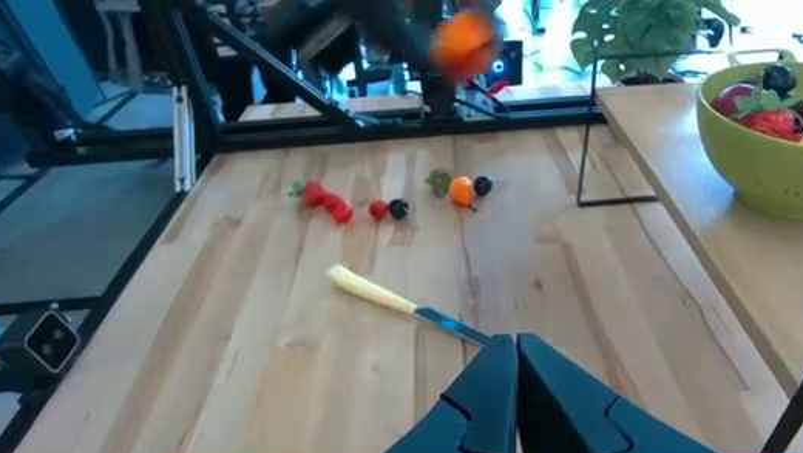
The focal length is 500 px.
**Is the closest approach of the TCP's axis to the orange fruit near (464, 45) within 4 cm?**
Nope

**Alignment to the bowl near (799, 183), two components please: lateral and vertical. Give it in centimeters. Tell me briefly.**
About 17.8 cm right and 0.5 cm up.

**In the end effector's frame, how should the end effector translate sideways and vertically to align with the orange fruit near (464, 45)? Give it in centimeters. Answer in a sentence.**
Move 1.7 cm left and 7.7 cm up.

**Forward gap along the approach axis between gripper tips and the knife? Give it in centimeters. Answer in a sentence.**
That'd be 37.5 cm.

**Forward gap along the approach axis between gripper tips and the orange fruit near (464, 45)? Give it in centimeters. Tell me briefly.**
19.5 cm.

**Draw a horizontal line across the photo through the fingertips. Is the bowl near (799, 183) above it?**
Yep.

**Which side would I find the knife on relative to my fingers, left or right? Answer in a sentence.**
Pretty sure it's left.

